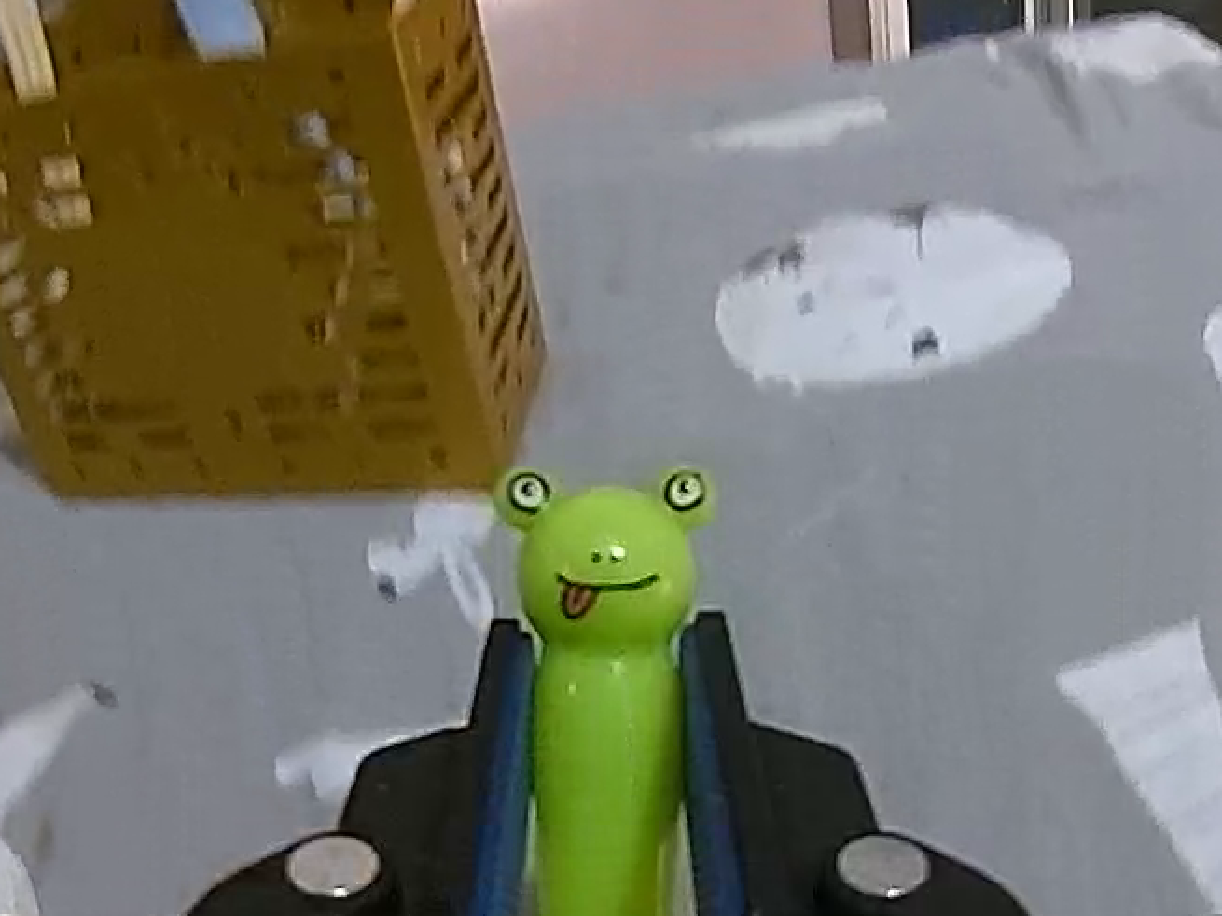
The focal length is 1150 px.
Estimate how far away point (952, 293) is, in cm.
34.4
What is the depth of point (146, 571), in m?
0.298
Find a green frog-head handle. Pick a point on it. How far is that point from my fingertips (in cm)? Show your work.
Where the fingertips would meet: pixel (608, 665), depth ~ 12.9 cm
Green frog-head handle: pixel (611, 575), depth ~ 11.6 cm
Forward = object depth - fingertip depth = 11.6 - 12.9 = -1.3 cm
Right of the fingertips ~ 0.0 cm
Down from the fingertips ~ -1.3 cm
Distance = sqrt(forward**2 + right**2 + down**2) = sqrt((-1.3)**2 + 0.0**2 + (-1.3)**2) = 1.8 cm
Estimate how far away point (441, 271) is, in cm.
27.3
